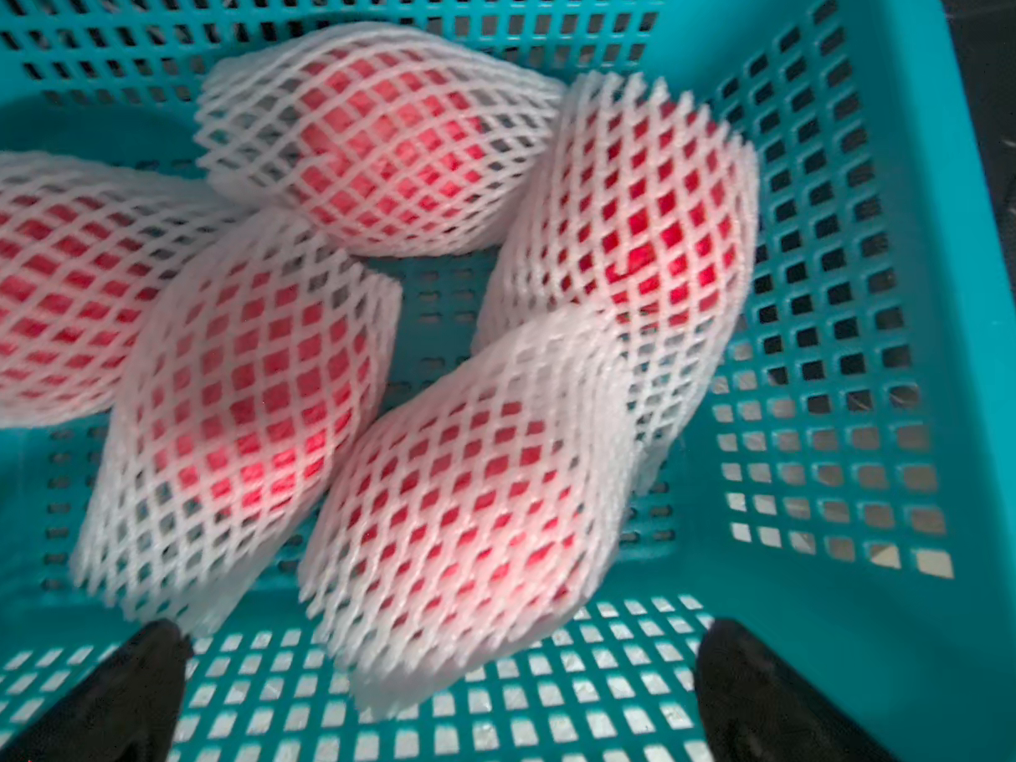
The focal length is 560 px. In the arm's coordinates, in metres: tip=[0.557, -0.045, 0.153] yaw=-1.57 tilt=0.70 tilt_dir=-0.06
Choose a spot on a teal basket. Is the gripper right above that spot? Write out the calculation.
Teal basket: pixel (988, 299)
Where the gripper would land: (438, 590)
Error right in the picture ≈ 0.142 m
Error up in the picture ≈ 0.070 m
Picture right, in the arm's axes = (cos(yaw), sin(yaw)) = (cos(-1.57), sin(-1.57)) = (0.001, -1.000)
Picture up, in the arm's axes = (-sin(yaw), cos(yaw)) = (1.000, 0.001)
Move = error right · picture right + error up · picture up = 0.142 · (0.001, -1.000) + 0.070 · (1.000, 0.001) = (0.070, -0.142) m
Goal = tip + move = (0.557, -0.045) + (0.070, -0.142) = (0.627, -0.187) m
Distance to move = √(0.070² + (-0.142)²) = 0.158 m
Lined up (within 0.02 m)? 0.158 ≥ 0.02, so no
